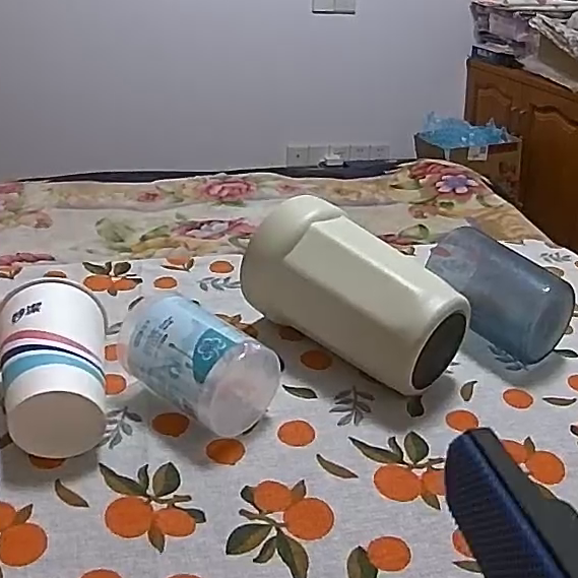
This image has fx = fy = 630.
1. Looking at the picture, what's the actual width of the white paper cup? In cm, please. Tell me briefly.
5.3cm, roughly.
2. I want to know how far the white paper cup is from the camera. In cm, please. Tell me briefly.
32.4cm or so.
